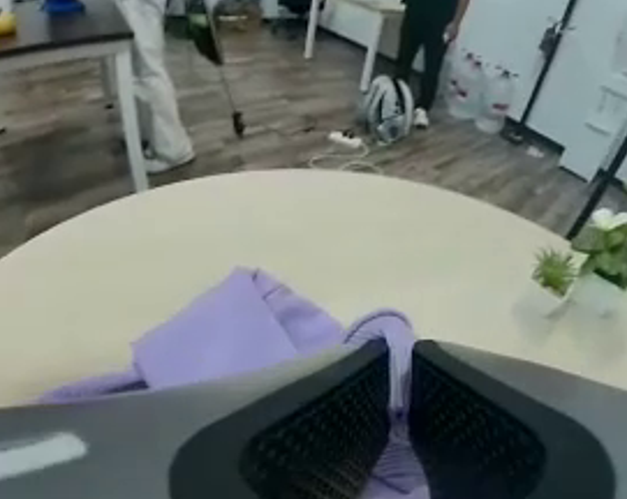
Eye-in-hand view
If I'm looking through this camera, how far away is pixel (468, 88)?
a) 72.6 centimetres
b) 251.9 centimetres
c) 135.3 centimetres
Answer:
b)
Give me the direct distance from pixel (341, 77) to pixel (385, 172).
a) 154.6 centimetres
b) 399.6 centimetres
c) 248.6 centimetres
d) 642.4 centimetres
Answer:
a)
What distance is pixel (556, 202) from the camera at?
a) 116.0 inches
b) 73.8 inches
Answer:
b)
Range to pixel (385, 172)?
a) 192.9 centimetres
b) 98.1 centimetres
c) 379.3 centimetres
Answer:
a)
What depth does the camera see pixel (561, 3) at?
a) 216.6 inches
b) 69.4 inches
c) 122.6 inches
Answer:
b)
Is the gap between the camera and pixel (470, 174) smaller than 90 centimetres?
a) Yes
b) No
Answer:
b)
